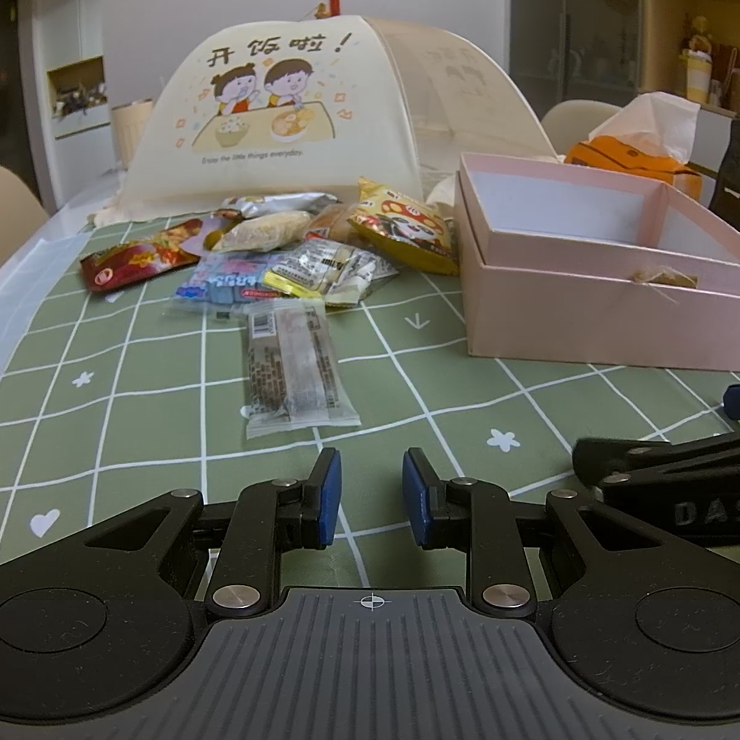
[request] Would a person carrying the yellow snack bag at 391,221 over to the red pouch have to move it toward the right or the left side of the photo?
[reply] left
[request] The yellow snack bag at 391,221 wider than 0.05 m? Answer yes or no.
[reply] Yes.
